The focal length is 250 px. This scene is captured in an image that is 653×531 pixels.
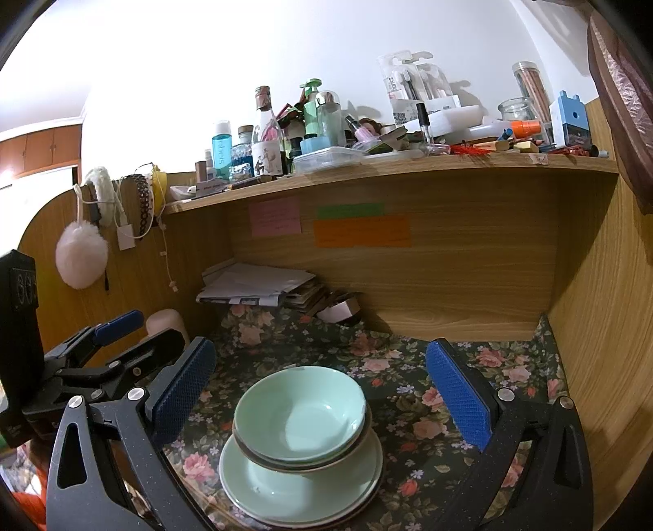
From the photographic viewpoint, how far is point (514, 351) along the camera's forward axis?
0.377m

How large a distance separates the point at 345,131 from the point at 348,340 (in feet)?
1.238

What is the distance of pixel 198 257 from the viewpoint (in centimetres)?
56.2

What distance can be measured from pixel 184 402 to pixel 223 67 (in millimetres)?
814

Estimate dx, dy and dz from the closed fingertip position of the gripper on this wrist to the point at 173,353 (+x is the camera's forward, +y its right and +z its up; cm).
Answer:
(-0.4, -8.8, -1.2)

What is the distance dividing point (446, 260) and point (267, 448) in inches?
16.73

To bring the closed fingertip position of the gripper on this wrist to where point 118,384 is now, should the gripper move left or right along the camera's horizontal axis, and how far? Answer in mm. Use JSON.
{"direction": "left", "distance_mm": 95}

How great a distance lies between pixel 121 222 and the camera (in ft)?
1.197

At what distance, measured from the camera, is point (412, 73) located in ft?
1.013

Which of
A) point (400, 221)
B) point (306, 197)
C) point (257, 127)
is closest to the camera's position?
point (257, 127)

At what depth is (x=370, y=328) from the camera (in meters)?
0.552

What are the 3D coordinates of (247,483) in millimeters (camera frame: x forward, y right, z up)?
(206, -84, -245)

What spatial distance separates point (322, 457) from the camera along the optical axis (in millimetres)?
182

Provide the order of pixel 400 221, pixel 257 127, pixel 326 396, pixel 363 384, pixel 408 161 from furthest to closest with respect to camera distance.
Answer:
pixel 400 221 → pixel 363 384 → pixel 257 127 → pixel 326 396 → pixel 408 161

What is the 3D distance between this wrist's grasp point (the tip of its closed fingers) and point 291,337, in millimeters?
372

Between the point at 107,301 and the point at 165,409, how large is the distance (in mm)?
458

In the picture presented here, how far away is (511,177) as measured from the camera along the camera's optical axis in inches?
13.04

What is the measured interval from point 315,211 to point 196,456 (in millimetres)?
505

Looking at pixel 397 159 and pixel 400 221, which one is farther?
pixel 400 221

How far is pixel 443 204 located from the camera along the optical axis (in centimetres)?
41.0

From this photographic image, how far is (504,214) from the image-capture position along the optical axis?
35.9 cm

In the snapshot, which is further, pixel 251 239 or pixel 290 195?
pixel 251 239

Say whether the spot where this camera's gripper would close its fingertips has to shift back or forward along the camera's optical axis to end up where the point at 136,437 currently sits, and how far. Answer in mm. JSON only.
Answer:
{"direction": "back", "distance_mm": 86}

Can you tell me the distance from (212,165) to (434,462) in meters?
0.614

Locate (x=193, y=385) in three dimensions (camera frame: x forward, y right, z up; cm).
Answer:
(8.0, -4.8, -4.3)

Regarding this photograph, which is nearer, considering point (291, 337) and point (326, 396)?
point (326, 396)

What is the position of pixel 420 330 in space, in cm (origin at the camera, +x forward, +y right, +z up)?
(50.1, 21.6, -12.7)
